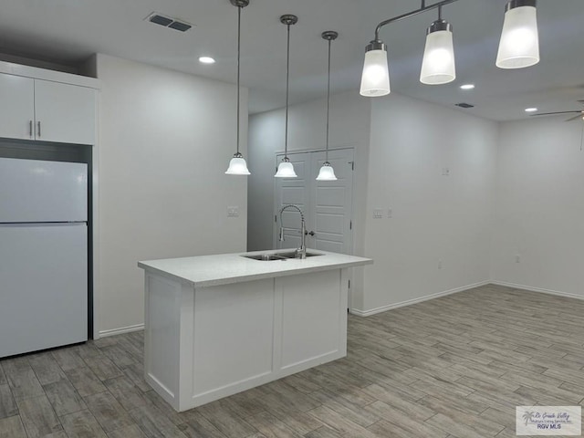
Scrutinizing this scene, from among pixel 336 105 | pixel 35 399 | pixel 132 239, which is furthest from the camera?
pixel 336 105

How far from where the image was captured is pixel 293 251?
12.2ft

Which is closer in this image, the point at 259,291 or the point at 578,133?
the point at 259,291

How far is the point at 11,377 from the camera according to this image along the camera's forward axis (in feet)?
10.0

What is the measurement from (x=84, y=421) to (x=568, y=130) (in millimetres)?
7011

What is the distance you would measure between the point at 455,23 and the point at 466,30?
18cm

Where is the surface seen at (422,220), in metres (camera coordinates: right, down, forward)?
(1.83, 0.02, 5.57)

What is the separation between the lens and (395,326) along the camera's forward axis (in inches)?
178

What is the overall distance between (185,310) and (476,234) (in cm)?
551

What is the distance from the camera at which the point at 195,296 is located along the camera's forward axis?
2.63m

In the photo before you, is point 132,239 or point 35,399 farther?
point 132,239

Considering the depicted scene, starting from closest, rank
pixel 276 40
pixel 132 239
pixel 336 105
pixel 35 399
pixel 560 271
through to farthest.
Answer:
pixel 35 399, pixel 276 40, pixel 132 239, pixel 336 105, pixel 560 271

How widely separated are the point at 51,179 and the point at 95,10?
1.47 metres

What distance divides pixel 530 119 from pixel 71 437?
7152 mm

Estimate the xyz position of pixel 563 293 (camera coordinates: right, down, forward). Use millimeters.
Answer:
(4190, 1148, 6148)

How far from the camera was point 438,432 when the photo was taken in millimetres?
2449

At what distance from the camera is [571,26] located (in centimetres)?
298

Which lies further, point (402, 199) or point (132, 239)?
point (402, 199)

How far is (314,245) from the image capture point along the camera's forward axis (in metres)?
5.59

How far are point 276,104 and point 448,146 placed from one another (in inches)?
103

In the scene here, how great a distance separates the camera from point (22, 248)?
3393 mm

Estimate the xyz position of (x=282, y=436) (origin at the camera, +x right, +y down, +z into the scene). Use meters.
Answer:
(-0.06, 1.30, 2.38)

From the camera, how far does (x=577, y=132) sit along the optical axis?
5.94 m
